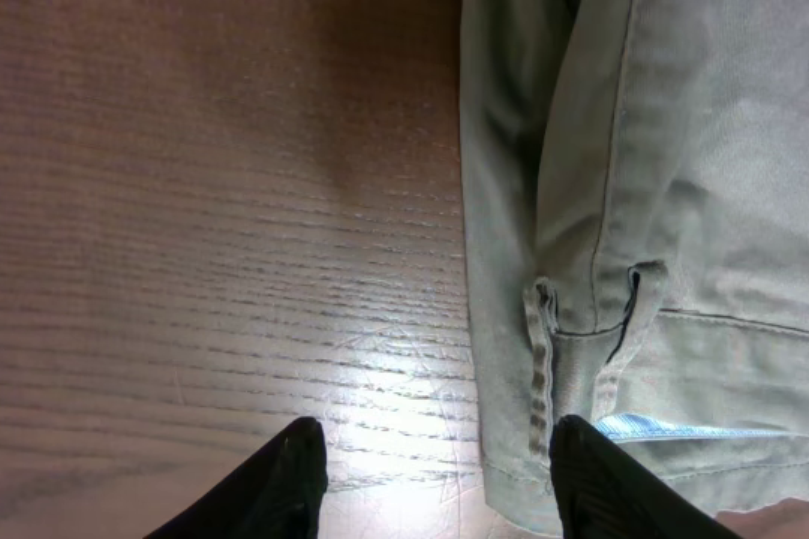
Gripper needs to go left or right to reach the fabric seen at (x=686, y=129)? right
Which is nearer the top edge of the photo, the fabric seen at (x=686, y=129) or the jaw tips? the fabric seen at (x=686, y=129)
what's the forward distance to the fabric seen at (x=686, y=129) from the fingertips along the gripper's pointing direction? 77 millimeters
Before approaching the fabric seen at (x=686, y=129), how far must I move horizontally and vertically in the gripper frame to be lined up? right: 74 millimeters; up: 47 millimeters
